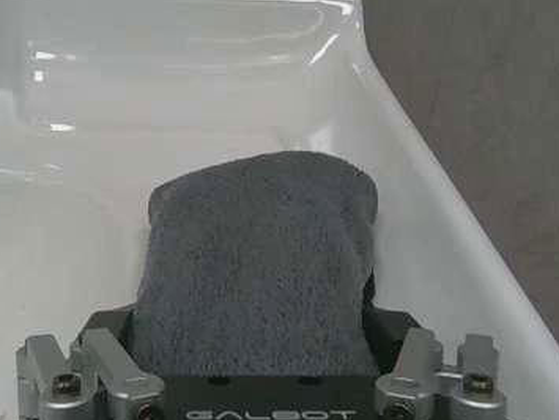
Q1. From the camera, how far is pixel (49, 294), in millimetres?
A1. 306 millimetres

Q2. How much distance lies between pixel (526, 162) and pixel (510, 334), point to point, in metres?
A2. 0.365 metres

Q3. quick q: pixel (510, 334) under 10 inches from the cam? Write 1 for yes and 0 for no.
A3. 1

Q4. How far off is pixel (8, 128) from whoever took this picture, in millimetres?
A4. 363 millimetres

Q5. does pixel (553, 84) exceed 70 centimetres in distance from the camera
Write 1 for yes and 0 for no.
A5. 0

